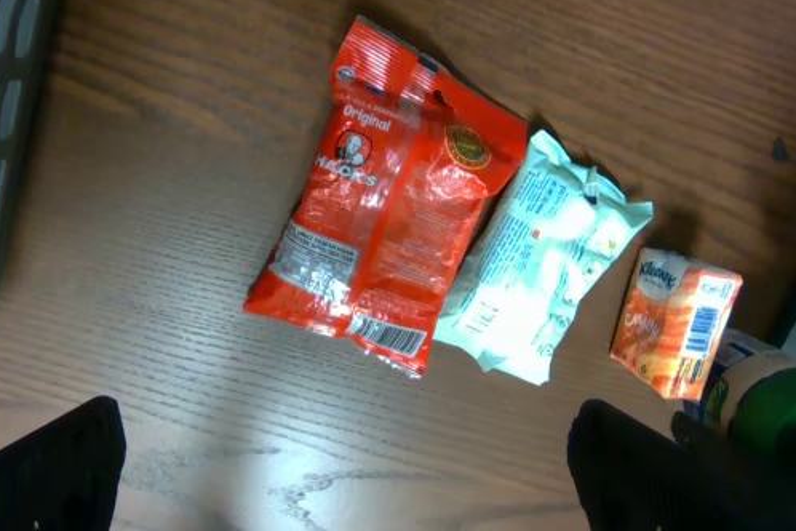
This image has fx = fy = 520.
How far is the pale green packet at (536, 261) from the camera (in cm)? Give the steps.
Real size ≈ 12.6 cm
Opposite edges: (476, 357), (595, 171)
Size in the image = √((595 - 476)² + (357 - 171)²) = 221 px
Distance from the camera = focal length · real size / size in the image = 520 · 12.6 / 221 = 29.6 cm
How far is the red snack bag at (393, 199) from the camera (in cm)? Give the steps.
Real size ≈ 15.0 cm
Opposite edges: (342, 335), (444, 69)
Size in the image = √((444 - 342)² + (335 - 69)²) = 285 px
Distance from the camera = focal length · real size / size in the image = 520 · 15.0 / 285 = 27.4 cm
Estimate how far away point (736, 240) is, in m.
0.321
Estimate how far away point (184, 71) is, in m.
0.275
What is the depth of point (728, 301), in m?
0.271
